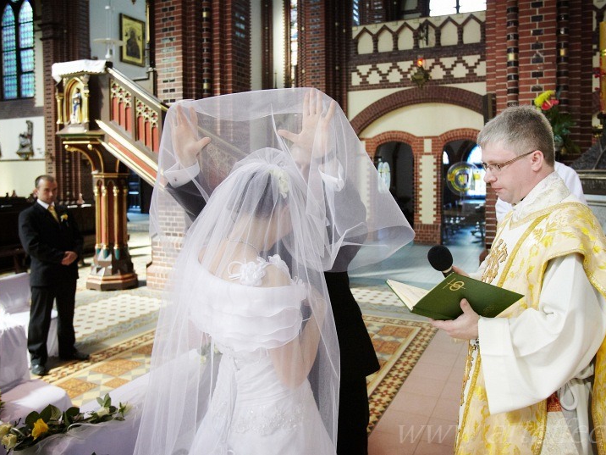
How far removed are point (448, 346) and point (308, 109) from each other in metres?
3.82

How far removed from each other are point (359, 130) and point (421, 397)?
35.4 feet

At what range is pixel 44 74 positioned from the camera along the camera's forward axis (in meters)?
16.6

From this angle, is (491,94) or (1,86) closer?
(491,94)

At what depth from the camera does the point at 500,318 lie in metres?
1.76

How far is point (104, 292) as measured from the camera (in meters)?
8.14

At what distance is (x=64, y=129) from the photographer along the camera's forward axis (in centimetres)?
796

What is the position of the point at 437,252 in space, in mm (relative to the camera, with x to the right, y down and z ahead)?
(538, 98, 2049)

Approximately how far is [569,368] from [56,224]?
478 cm

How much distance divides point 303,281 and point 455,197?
65.7 feet

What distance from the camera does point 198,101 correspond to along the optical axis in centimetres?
242

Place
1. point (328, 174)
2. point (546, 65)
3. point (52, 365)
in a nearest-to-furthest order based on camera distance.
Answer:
point (328, 174), point (52, 365), point (546, 65)

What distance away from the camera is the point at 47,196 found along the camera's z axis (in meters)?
4.97

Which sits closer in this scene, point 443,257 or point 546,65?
point 443,257

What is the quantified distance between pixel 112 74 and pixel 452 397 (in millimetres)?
6663

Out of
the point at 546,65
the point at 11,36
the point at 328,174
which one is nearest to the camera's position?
the point at 328,174

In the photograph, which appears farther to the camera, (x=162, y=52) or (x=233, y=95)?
(x=162, y=52)

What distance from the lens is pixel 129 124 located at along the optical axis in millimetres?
7691

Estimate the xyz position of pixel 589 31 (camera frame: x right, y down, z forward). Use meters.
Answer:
(3.54, -2.41, 6.29)

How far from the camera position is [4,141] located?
1741 cm

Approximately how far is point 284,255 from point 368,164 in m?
0.57

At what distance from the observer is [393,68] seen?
44.6ft

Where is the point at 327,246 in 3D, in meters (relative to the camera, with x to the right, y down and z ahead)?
(0.10, 0.08, 2.08)
